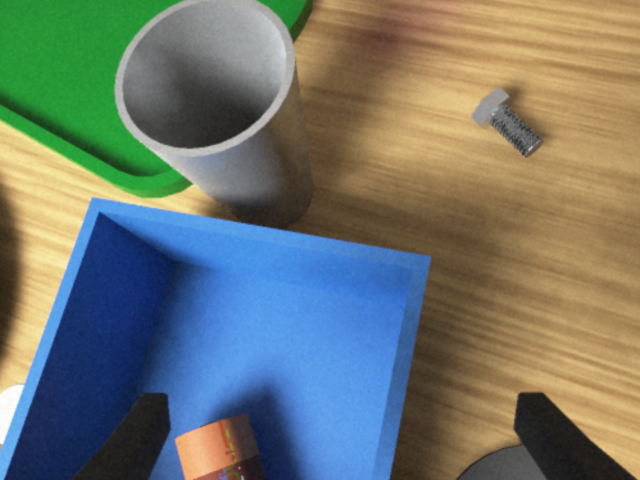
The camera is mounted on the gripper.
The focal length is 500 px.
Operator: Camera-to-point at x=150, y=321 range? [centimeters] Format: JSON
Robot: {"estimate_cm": 24.9}
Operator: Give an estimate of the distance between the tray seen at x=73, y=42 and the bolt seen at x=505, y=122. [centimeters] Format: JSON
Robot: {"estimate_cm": 27.0}
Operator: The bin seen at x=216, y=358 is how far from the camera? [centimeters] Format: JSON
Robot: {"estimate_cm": 24.3}
